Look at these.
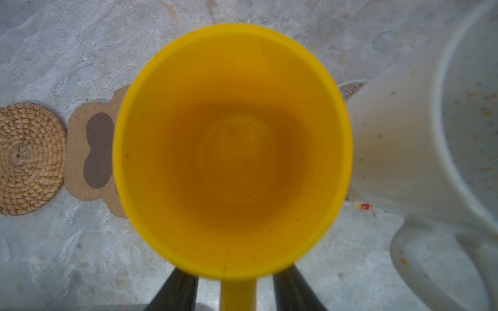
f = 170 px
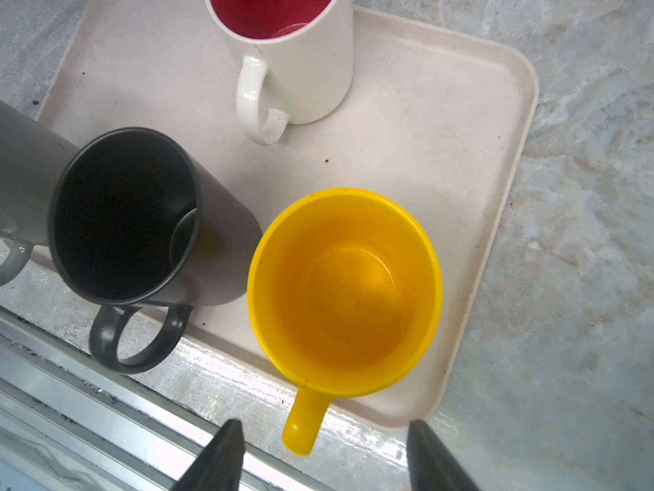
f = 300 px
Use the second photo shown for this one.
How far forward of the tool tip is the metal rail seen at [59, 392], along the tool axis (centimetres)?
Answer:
About 11.4 cm, forward only.
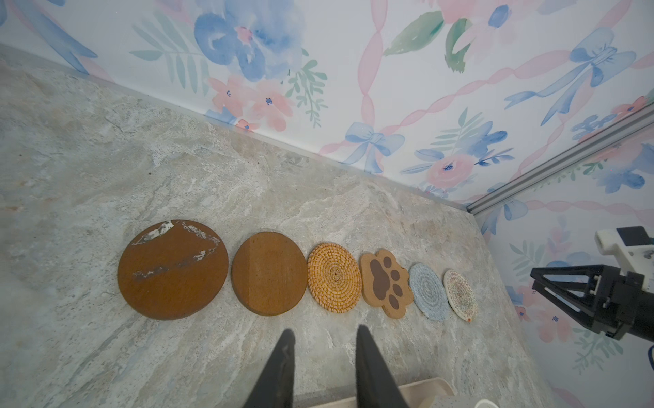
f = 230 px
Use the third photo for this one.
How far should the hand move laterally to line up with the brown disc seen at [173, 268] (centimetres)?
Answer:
Approximately 16.7 cm to the left.
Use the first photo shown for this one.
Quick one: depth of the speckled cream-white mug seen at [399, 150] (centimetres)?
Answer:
Looks like 7.1 cm.
